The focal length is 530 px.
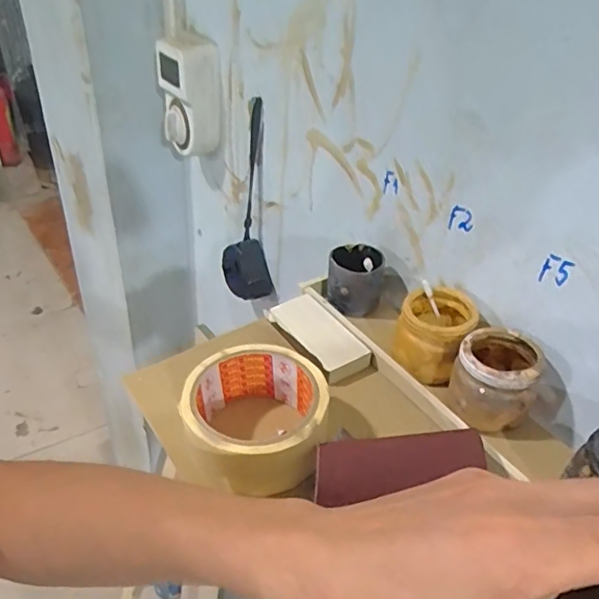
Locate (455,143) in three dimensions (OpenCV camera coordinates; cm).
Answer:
(11.1, -10.9, 40.7)

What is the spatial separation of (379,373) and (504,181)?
0.16 meters

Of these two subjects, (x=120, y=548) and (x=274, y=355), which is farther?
(x=274, y=355)

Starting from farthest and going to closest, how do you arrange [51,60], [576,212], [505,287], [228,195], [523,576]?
1. [51,60]
2. [228,195]
3. [505,287]
4. [576,212]
5. [523,576]

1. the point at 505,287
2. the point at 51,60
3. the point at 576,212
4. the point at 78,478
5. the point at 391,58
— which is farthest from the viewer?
the point at 51,60

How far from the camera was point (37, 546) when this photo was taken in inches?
11.04

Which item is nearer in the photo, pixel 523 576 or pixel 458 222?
pixel 523 576

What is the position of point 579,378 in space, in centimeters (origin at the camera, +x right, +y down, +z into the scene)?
(18.8, 5.4, 36.7)

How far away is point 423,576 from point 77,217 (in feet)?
3.20

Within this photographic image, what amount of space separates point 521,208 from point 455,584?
0.886 feet

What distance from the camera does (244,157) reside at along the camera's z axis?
2.161 feet

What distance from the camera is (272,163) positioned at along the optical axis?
61.8cm

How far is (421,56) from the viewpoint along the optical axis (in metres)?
0.42

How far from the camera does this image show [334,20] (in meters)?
0.47

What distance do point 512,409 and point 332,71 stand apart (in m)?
0.32

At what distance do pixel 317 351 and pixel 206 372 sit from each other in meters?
0.10

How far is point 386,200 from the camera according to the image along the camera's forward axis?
476 mm

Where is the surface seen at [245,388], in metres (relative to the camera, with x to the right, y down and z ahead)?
(-0.041, 0.067, 0.392)

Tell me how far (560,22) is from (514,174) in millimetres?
85

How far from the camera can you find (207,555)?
0.23m

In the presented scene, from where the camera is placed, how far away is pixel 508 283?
0.40 meters

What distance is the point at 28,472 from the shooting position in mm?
320

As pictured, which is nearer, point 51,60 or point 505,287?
point 505,287
